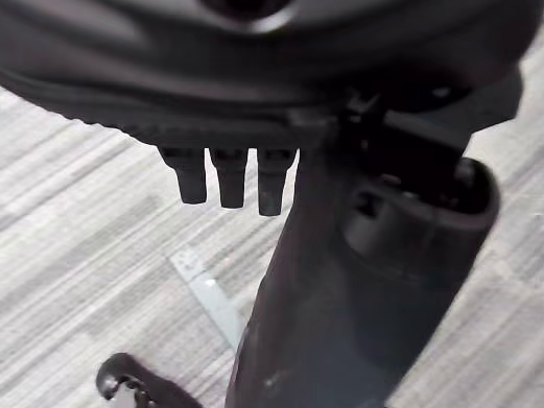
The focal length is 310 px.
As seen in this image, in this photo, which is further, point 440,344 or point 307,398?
point 440,344

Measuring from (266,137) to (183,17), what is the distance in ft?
0.089

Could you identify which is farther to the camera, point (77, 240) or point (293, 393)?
point (77, 240)

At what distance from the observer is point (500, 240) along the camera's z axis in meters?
0.588

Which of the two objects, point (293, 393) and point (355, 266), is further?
point (293, 393)

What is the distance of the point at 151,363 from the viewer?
0.541 meters

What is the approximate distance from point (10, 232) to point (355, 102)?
737mm

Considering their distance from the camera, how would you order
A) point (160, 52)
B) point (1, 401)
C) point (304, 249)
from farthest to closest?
point (1, 401)
point (304, 249)
point (160, 52)

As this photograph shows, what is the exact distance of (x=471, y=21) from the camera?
0.145 feet

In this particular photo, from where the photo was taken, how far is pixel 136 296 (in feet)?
1.850

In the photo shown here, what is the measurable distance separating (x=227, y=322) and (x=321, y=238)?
527 mm

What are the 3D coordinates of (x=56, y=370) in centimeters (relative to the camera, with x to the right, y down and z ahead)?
(-37.3, 29.1, 53.8)

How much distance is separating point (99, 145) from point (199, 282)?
0.339m

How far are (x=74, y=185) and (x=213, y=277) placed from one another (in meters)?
0.327

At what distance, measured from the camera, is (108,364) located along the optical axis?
534mm

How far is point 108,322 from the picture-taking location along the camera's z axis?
55.5cm

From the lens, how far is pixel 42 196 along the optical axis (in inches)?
23.69

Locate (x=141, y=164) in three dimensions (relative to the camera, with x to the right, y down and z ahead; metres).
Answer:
(-0.254, -0.078, 0.614)

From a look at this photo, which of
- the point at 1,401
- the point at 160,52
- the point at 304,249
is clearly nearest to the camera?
the point at 160,52

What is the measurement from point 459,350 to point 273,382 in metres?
0.597

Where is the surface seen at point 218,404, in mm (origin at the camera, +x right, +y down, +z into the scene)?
(-90, 341, 529)

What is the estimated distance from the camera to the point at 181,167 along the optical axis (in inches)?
4.50

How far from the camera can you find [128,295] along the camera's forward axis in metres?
0.564
